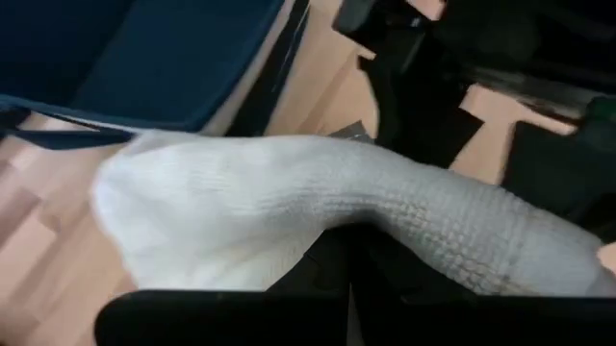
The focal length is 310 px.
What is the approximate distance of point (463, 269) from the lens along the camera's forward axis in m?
0.074

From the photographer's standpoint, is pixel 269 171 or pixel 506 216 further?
pixel 269 171

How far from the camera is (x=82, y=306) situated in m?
0.283

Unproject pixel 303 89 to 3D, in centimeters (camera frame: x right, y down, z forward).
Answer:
(-0.8, -9.3, 33.6)

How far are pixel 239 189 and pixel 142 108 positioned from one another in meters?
0.302

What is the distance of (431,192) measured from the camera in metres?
0.081

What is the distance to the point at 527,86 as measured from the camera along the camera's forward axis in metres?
0.094

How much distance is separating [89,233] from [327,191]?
31.8 cm

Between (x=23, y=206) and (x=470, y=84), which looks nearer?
(x=470, y=84)

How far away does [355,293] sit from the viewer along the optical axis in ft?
0.294

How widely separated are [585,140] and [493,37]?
0.038m

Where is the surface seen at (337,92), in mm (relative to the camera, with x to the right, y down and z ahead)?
(28, -88, 331)

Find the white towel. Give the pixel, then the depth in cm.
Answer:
[318,207], 8.9 cm

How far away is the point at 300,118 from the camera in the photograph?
325 millimetres

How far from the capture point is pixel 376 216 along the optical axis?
0.086m

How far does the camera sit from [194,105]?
33.7 cm

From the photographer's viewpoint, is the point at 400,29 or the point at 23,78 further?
the point at 23,78
